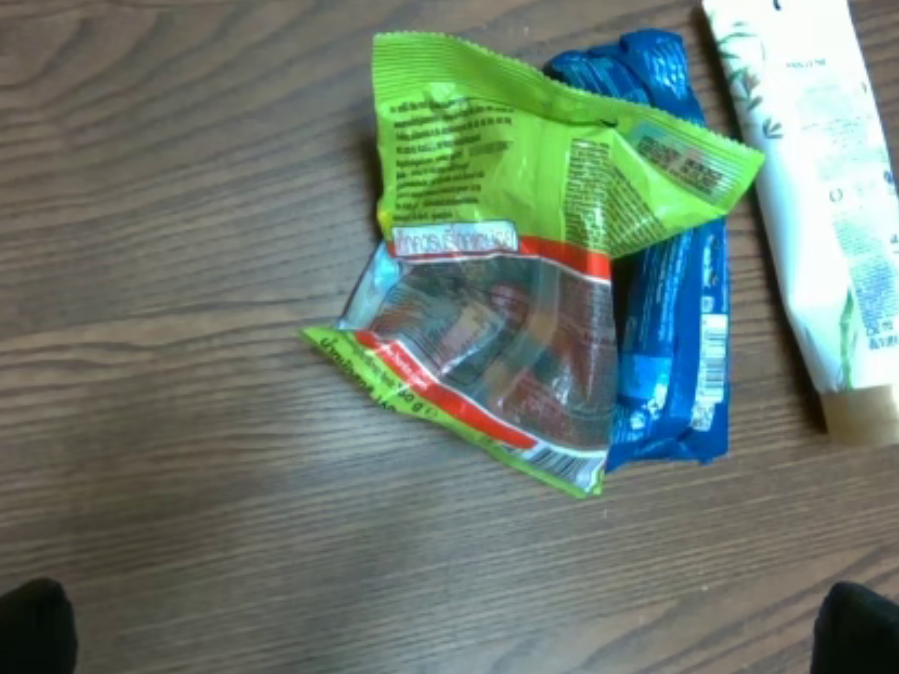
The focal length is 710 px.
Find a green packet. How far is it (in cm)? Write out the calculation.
Pixel: (544, 176)
Endpoints: (420, 416), (573, 90)
Size in pixels = sqrt((573 - 420)^2 + (416 - 90)^2) = 360 px
Actual size: about 12.7 cm
Distance from the camera = focal length * actual size / size in pixels = 710 * 12.7 / 360 = 25.0 cm
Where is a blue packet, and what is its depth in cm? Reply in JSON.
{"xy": [674, 276], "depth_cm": 27.6}
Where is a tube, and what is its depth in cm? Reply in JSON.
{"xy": [856, 304], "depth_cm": 29.6}
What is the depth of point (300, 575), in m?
0.29
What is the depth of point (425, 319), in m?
0.27
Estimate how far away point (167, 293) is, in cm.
28.1
